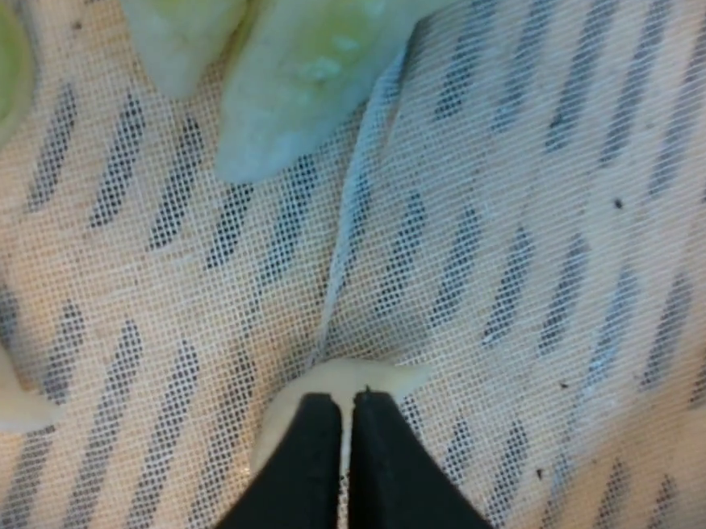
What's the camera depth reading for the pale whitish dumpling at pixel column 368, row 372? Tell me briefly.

About 17.4 cm from the camera.

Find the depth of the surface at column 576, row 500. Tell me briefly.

Approximately 18.7 cm.

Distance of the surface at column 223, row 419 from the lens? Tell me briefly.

Looks like 17.5 cm.

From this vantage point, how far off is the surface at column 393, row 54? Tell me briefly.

Around 16.0 cm.

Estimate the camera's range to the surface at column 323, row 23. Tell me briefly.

Maybe 14.4 cm.

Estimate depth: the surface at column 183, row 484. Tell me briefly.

Looks like 17.4 cm.

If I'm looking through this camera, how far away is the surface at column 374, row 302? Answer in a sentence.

I'd estimate 17.7 cm.

